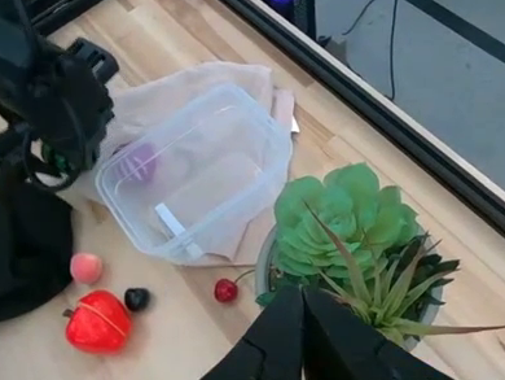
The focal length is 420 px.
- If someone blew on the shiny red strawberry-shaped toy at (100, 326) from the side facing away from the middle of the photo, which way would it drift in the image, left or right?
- right
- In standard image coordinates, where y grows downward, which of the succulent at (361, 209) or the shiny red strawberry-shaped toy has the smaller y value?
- the succulent
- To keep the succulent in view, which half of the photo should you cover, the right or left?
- left
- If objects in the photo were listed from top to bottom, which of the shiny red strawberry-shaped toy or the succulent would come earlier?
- the succulent
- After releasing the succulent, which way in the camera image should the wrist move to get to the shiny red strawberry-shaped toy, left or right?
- left
